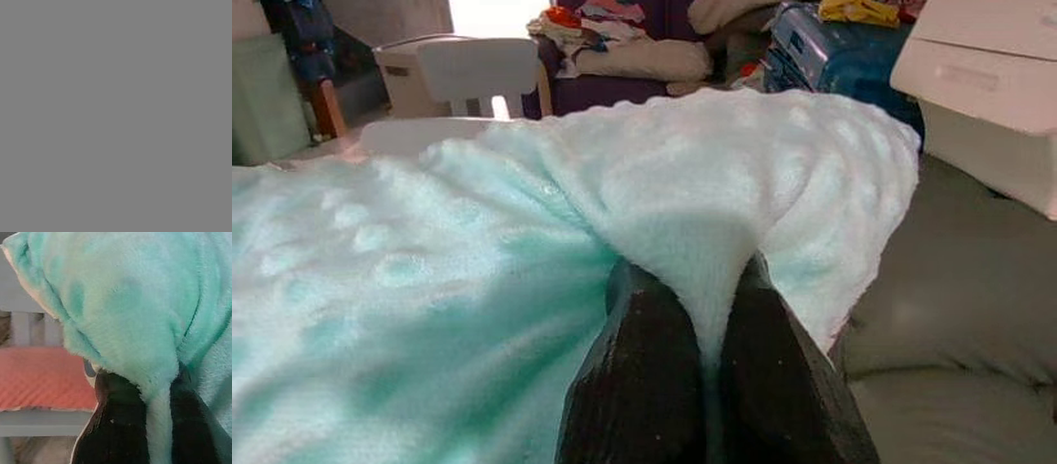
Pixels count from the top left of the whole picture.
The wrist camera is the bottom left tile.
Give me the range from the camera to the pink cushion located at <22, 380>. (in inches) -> Estimated at 29.9in.
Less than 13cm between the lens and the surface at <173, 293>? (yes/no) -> Yes.
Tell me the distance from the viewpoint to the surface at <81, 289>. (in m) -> Close to 0.088m.
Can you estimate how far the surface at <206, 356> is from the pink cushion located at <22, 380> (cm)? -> They're about 72.3cm apart.
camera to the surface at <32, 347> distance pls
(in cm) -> That's 89.5cm.
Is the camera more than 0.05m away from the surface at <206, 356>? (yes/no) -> Yes.
